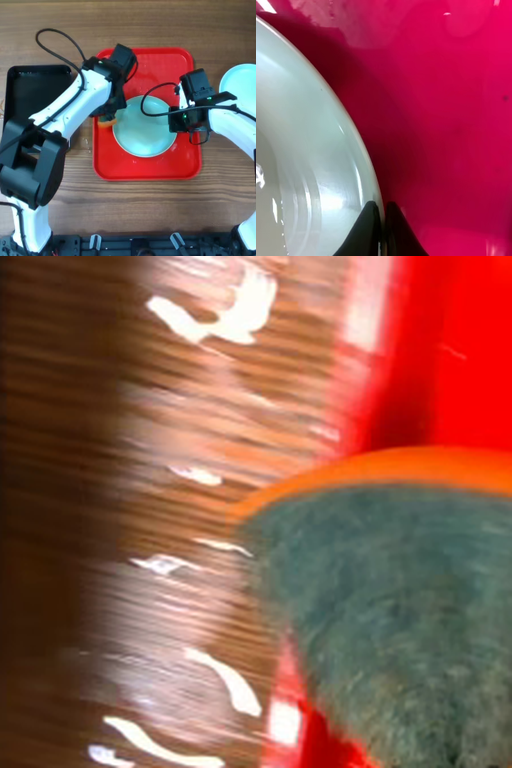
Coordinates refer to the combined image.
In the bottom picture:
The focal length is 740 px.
How much distance lies between the point at (148, 723) and the orange-backed grey scouring sponge near (456, 603), point to point? Reply in plain English. -> Measured in 3D, the distance from the point at (148, 723) to the orange-backed grey scouring sponge near (456, 603) is 89 mm.
What's the distance to the orange-backed grey scouring sponge near (456, 603) from the camera position? Reply in plain English. -> The range from the camera to the orange-backed grey scouring sponge near (456, 603) is 98 mm.
Camera-wise, the point at (490, 461) or the point at (8, 321), which is closer? Reply in plain English. -> Between the point at (490, 461) and the point at (8, 321), the one more in the foreground is the point at (490, 461).
Tell me the distance between the camera and the point at (394, 762). Reply in plain English. -> Along the camera's viewing axis, the point at (394, 762) is 88 mm out.
please estimate depth for the point at (148, 723)
Reply in plain English. -> Measured from the camera, the point at (148, 723) is 166 mm away.
Please identify which of the point at (112, 593) and the point at (331, 450) is nearest the camera. Reply in plain English. -> When the point at (112, 593) and the point at (331, 450) are compared by distance to the camera, the closer is the point at (331, 450).
How far back from the lens is the point at (62, 425)? Reply in plain English. -> The range from the camera to the point at (62, 425) is 157 mm.
